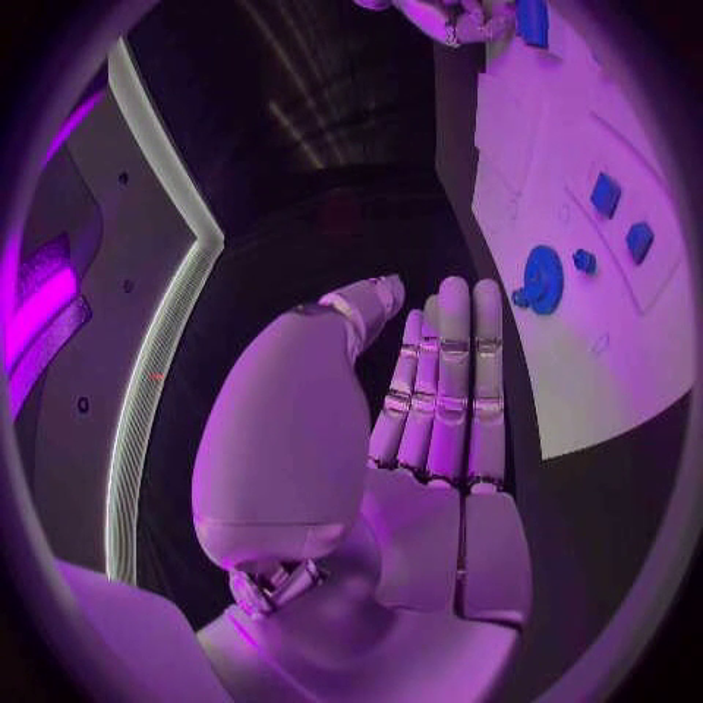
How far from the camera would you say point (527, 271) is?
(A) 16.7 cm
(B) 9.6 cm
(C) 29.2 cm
(A)

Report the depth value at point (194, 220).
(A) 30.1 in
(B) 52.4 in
(B)

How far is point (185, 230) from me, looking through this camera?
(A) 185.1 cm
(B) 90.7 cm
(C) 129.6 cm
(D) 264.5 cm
(C)

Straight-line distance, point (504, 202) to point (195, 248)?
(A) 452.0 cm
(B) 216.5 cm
(B)

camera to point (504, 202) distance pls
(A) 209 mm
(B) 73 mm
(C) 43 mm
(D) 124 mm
(A)

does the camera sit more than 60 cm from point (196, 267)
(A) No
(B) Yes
(B)

